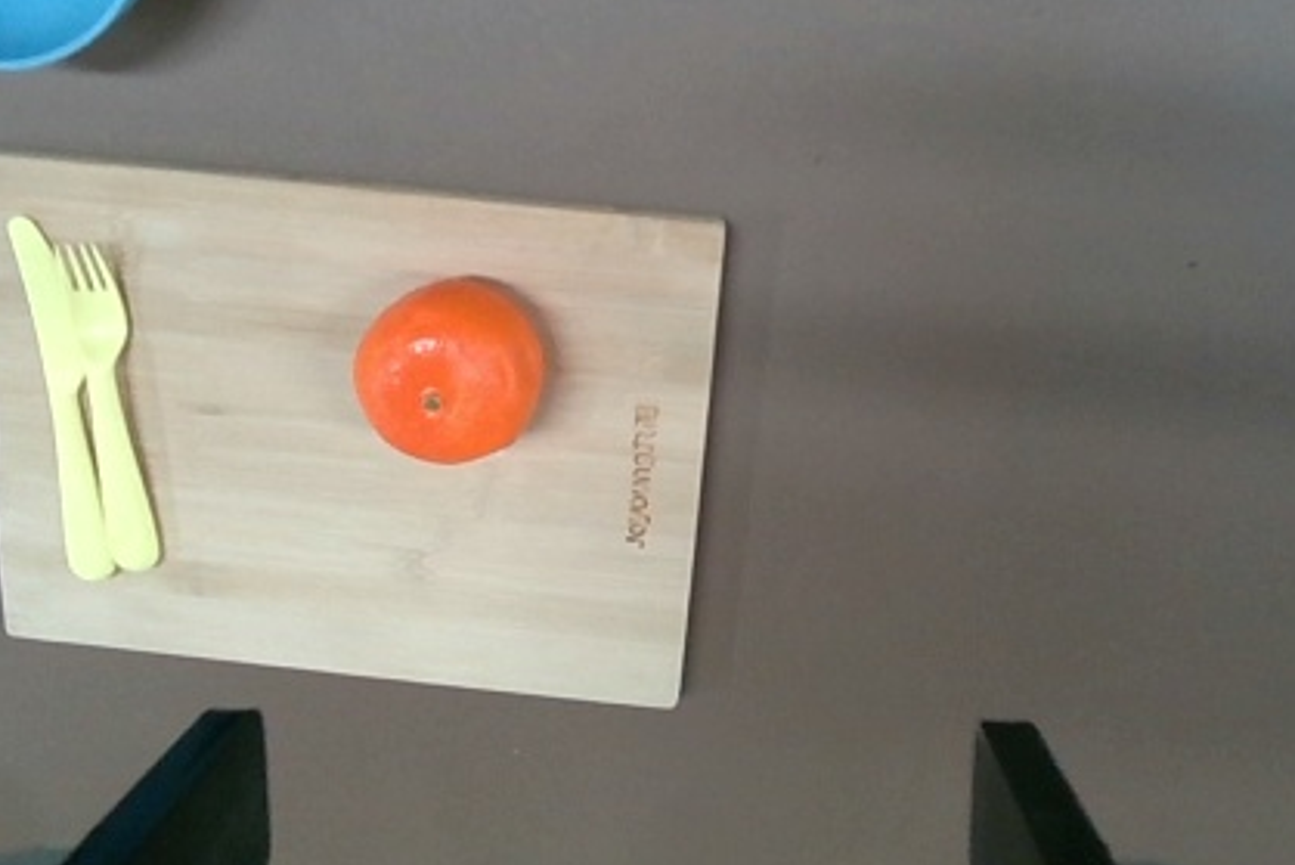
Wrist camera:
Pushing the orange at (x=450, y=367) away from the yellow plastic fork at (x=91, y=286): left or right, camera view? right
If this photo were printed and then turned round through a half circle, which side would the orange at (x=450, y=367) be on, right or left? right
